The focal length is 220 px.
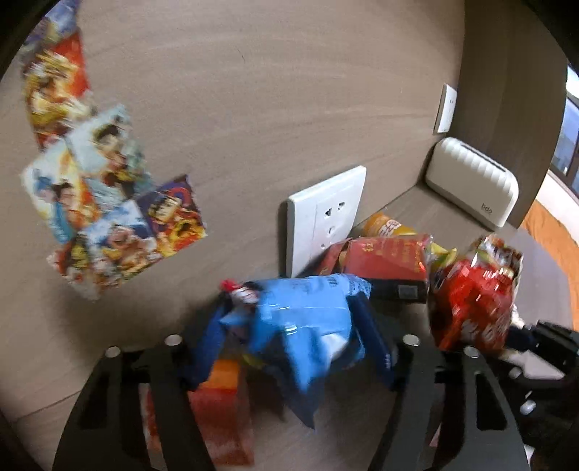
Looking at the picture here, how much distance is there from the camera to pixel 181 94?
6.8 centimetres

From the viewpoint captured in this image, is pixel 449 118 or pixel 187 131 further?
pixel 449 118

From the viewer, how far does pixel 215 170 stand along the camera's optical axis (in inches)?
4.04

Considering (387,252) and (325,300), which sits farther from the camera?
(387,252)

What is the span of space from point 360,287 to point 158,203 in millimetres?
114

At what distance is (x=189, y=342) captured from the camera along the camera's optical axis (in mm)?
76

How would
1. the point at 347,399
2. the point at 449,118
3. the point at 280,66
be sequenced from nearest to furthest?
the point at 280,66 < the point at 347,399 < the point at 449,118

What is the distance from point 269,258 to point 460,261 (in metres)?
0.144

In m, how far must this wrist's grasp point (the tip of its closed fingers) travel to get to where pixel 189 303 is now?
0.073

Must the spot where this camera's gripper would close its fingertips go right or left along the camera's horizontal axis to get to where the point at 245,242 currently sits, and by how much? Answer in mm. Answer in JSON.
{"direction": "left", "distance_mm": 29}

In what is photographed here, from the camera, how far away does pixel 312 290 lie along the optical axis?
10.1 cm

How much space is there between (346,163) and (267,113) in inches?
3.50

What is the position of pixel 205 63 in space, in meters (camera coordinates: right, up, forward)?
(-0.035, 0.075, 0.065)

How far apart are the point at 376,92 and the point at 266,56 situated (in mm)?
107

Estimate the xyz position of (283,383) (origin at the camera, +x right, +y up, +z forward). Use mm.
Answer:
(-3, -63, 87)

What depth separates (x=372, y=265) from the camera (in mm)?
147

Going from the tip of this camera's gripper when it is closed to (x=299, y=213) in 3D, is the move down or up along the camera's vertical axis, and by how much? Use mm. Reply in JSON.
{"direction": "up", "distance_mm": 55}

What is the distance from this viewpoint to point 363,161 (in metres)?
0.185

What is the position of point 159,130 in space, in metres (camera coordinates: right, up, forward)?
(-0.054, 0.047, 0.072)

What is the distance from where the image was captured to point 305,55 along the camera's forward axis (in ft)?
0.289

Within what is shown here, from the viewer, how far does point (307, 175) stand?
14.8cm

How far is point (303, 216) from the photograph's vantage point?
0.511 ft

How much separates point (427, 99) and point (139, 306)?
0.363 metres

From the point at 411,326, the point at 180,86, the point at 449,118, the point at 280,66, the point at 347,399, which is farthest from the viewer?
the point at 449,118

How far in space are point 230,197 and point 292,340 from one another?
0.081 metres

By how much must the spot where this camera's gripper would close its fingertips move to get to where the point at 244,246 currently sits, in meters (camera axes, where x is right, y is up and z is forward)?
(-0.030, 0.033, 0.019)

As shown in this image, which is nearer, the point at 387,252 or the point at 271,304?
the point at 271,304
